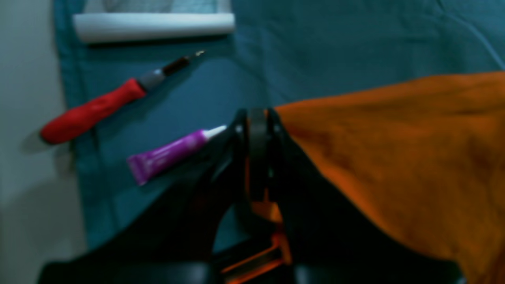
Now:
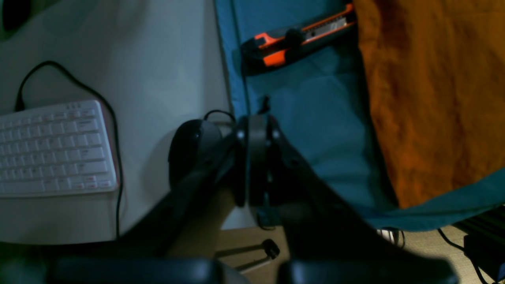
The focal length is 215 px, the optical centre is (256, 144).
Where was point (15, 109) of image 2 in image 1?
out of view
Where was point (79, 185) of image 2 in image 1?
out of view
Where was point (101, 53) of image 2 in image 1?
out of view
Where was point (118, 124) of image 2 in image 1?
out of view
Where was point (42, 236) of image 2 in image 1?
out of view
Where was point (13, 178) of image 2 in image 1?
out of view
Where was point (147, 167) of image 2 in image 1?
out of view
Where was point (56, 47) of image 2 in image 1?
out of view
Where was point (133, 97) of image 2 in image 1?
out of view
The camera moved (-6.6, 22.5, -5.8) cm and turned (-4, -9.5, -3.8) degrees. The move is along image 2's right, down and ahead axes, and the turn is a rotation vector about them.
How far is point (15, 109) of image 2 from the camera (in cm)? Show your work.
In image 1: out of view, so can't triangulate
Estimated depth ≈ 30.5 cm
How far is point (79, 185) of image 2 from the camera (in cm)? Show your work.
In image 1: out of view, so can't triangulate
Estimated depth ≈ 28.8 cm
